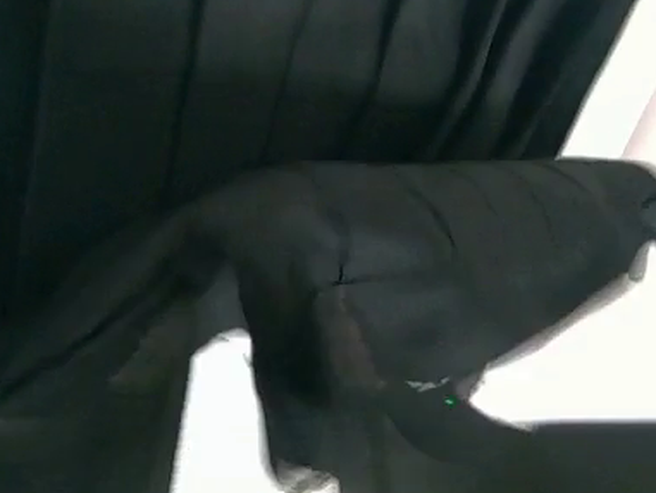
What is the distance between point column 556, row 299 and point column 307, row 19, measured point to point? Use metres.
About 0.145 metres.

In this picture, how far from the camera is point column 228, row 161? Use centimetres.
24.5 centimetres from the camera.

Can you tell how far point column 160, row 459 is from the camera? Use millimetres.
It's about 112 millimetres away.

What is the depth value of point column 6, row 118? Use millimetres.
Somewhere near 170 millimetres.

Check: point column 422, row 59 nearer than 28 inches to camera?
yes

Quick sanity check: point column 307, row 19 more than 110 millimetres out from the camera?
yes

